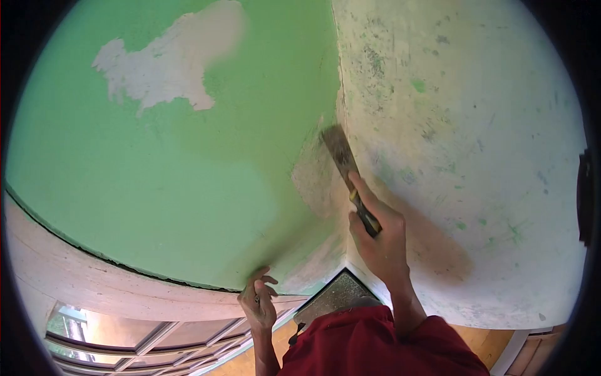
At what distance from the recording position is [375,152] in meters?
0.237

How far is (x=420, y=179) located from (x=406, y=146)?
1.84 inches

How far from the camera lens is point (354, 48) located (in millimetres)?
136

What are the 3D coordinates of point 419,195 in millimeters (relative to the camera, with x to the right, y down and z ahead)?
(160, -2, 219)

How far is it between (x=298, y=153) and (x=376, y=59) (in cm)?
13.5

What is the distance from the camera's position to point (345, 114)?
0.227m

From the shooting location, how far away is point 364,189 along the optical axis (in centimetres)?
23.1

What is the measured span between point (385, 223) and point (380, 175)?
8.0 centimetres

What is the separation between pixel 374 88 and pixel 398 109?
0.032 metres

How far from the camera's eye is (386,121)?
0.182 metres

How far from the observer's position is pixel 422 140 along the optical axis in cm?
15.6

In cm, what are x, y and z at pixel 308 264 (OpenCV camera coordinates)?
(3.0, 20.5, 56.7)

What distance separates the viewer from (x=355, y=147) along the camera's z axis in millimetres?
266

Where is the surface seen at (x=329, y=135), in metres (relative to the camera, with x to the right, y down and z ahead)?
(0.038, -0.075, 0.225)

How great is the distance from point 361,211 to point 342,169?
6.1cm

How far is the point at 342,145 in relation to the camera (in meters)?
0.235

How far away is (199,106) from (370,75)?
15.5cm

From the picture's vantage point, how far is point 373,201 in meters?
0.224
